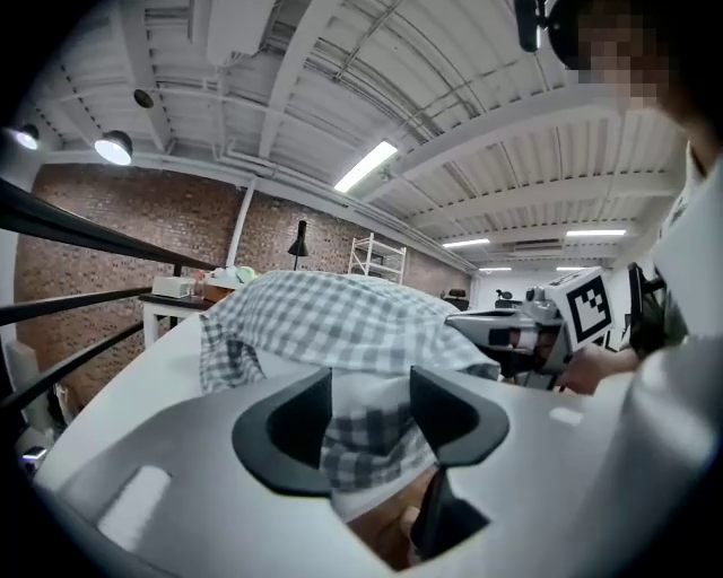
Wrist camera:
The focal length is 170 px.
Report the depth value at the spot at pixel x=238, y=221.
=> about 2188 millimeters
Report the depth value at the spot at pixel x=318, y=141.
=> about 2015 millimeters
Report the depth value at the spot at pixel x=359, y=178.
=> about 2020 millimeters
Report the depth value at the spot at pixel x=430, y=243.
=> about 4429 millimeters
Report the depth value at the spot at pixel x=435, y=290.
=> about 5184 millimeters
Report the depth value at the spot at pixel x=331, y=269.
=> about 3268 millimeters
